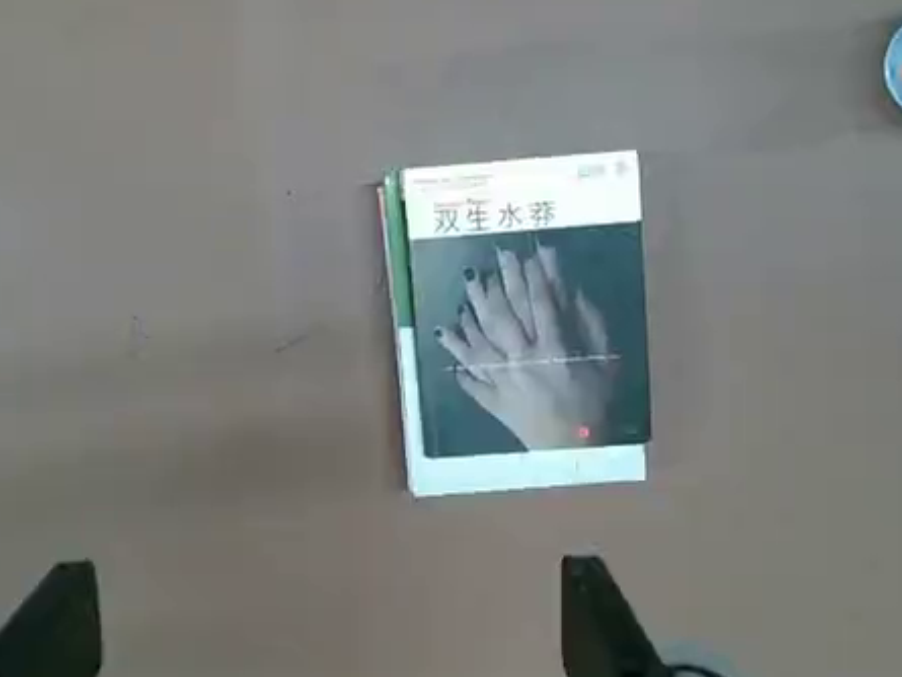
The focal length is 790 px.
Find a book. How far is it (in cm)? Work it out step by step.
Position in the image: (513, 258)
Opposite edges: (507, 160), (532, 487)
Apparent span = sqrt((532 - 507)^2 + (487 - 160)^2) = 328 px
Actual span: about 24.1 cm
Depth = focal length * actual span / apparent span = 790 * 24.1 / 328 = 58.0 cm
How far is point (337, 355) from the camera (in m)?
0.62
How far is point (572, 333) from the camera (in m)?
0.56
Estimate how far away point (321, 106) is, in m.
0.61
